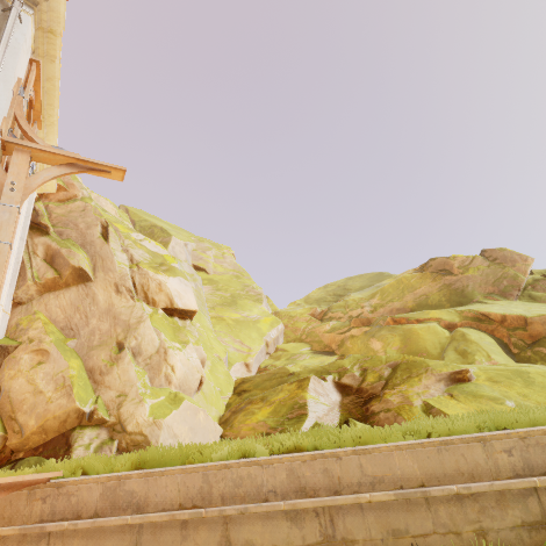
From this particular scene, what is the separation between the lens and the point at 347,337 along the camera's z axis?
15628 millimetres

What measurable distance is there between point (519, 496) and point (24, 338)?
10.2 m

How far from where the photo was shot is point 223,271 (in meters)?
19.1

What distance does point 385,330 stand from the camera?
14142 millimetres

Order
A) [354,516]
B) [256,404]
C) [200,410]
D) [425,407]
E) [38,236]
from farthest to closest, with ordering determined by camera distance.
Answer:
1. [38,236]
2. [256,404]
3. [200,410]
4. [425,407]
5. [354,516]

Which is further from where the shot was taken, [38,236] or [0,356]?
[38,236]

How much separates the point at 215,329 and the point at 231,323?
33.1 inches

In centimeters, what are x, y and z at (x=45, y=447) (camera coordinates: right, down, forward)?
(-483, 374, 807)

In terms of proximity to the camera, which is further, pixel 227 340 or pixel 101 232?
pixel 227 340

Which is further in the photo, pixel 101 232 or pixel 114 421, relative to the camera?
pixel 101 232

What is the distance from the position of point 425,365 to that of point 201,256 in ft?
43.2

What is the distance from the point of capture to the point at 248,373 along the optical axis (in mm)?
13998

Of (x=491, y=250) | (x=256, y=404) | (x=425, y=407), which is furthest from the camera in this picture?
(x=491, y=250)

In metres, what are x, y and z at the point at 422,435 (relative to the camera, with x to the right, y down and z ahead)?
(2.28, 2.47, 5.59)

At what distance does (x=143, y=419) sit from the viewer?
8.19m

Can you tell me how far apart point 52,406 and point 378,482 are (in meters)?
6.93

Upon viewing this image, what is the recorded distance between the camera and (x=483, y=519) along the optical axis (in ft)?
14.4

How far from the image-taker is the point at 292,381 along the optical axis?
31.7 feet

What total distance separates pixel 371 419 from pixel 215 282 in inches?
437

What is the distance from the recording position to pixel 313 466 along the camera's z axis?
501 centimetres

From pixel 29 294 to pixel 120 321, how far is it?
8.68 ft

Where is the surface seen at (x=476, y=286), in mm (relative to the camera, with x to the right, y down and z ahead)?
(8821, 592, 15792)

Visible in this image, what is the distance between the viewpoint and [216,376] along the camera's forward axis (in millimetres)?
11404
